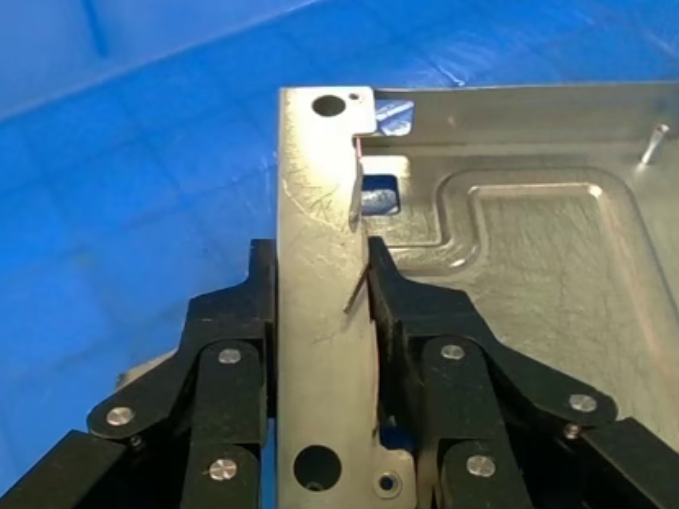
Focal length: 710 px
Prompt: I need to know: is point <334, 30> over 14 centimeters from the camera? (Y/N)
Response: Y

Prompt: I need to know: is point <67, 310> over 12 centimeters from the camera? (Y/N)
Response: Y

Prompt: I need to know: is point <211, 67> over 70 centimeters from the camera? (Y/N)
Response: N

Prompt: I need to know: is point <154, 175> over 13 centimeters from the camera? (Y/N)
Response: Y

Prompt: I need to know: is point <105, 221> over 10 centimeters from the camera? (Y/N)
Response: Y

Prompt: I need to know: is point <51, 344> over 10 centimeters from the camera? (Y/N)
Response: Y

